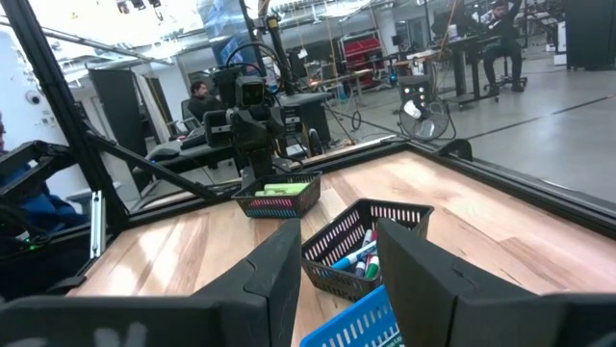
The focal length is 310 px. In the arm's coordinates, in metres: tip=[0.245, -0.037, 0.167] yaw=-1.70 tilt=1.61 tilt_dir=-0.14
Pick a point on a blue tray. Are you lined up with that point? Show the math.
Blue tray: at (362, 327)
Spot straight below the gripper: below the picture
Gap right in the picture: about 0.006 m
Gap up in the picture: about 0.105 m
Picture right, in the arm's axes = (cos(yaw), sin(yaw)) = (cos(-1.70), sin(-1.70)) = (-0.129, -0.992)
Picture up, in the arm's axes = (-sin(yaw), cos(yaw)) = (0.992, -0.129)
Move = gap right * picture right + gap up * picture up = 0.006 * (-0.129, -0.992) + 0.105 * (0.992, -0.129) = (0.103, -0.019) m
Goal = tip + move = (0.245, -0.037) + (0.103, -0.019) = (0.348, -0.056) m
Distance to move = sqrt(0.103^2 + (-0.019)^2) = 0.105 m
Lined up (within 0.02 m)? 0.105 >= 0.02, so no
